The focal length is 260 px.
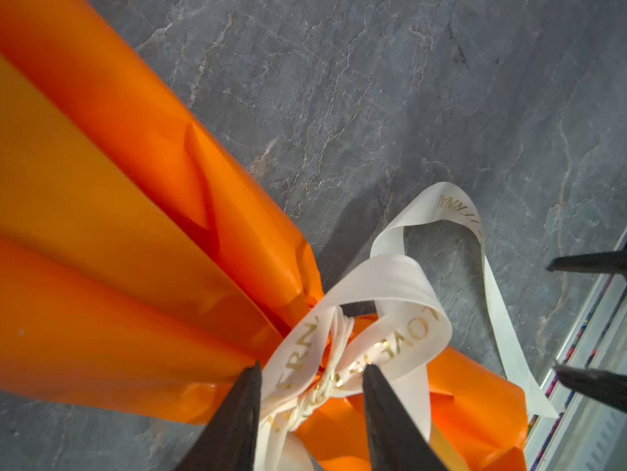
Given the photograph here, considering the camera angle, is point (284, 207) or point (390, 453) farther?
point (284, 207)

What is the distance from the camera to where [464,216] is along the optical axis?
20.4 cm

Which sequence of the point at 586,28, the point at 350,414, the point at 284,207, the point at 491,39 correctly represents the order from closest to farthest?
1. the point at 350,414
2. the point at 284,207
3. the point at 491,39
4. the point at 586,28

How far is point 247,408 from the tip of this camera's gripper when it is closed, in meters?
0.025

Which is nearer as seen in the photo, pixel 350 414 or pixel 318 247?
pixel 350 414

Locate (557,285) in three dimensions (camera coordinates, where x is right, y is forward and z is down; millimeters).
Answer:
(223, 249, 43)

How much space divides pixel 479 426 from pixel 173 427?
7.09 inches

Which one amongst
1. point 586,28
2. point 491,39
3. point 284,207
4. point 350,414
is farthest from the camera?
point 586,28

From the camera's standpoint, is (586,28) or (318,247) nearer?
(318,247)

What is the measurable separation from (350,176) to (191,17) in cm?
12.6

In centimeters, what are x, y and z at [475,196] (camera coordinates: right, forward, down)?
(12.8, 21.4, -2.9)

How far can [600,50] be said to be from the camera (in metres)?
0.256

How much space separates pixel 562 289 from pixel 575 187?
3.50 inches

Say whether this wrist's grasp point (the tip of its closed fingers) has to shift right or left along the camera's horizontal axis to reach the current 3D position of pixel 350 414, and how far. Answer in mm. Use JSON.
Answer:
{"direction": "right", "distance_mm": 20}

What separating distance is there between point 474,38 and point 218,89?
0.199 m

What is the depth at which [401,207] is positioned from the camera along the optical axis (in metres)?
0.193

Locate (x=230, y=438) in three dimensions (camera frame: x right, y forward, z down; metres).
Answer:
(-0.020, 0.063, 0.045)

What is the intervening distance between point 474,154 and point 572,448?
0.288 meters

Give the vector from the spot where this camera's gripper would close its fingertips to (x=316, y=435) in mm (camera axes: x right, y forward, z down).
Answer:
(5, 32, 39)

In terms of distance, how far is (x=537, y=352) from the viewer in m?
0.245

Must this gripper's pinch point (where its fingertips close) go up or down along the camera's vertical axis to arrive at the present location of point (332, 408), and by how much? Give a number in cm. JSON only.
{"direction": "down", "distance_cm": 2.4}

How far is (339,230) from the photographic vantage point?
17.8 centimetres

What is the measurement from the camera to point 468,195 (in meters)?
0.211

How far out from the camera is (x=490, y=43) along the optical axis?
212 mm

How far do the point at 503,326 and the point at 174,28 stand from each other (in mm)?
309

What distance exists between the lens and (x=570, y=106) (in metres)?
0.245

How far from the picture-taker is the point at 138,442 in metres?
0.146
